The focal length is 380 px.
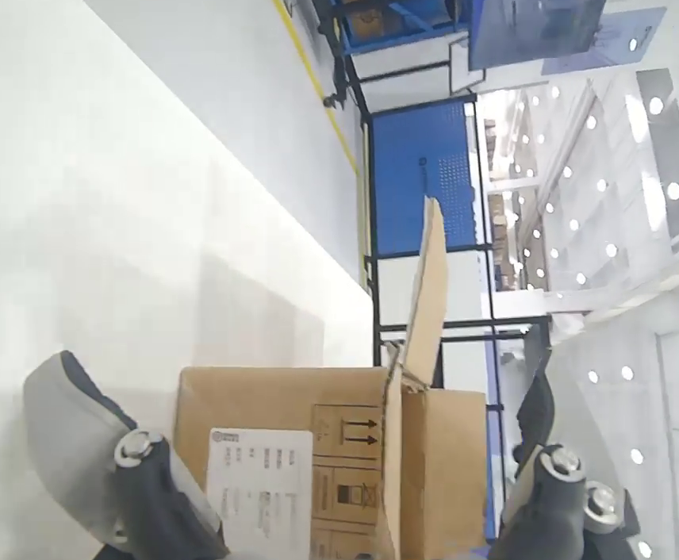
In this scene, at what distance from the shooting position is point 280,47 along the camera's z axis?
7.085ft

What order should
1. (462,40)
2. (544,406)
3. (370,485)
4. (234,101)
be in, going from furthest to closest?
1. (462,40)
2. (234,101)
3. (370,485)
4. (544,406)

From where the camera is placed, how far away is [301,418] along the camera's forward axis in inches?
9.33

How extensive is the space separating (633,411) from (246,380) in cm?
647.1

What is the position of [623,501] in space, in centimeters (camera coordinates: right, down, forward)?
(6.0, 4.6, 6.9)

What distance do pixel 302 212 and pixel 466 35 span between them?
1.85 meters

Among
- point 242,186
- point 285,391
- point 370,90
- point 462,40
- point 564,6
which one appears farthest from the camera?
point 370,90

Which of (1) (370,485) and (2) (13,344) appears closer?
(2) (13,344)

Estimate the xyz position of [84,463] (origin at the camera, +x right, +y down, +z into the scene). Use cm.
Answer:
(-5.3, 3.8, 7.5)

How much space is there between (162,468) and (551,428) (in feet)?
0.29

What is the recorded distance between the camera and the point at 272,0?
2.12 meters

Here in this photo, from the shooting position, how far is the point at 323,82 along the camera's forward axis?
2.81 m

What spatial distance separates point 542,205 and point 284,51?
5.24 meters

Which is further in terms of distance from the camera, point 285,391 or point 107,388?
point 285,391

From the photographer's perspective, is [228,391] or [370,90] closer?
[228,391]

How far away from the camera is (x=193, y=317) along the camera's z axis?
11.60 inches

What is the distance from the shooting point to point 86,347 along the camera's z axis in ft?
0.67

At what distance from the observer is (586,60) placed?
3.22 meters

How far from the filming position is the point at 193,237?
307 mm

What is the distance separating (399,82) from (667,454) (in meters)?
5.39

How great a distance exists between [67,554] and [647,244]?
5642mm

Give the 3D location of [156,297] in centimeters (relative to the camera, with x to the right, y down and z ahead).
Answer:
(-12.3, 1.2, 26.0)

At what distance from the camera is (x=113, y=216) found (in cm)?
23.2
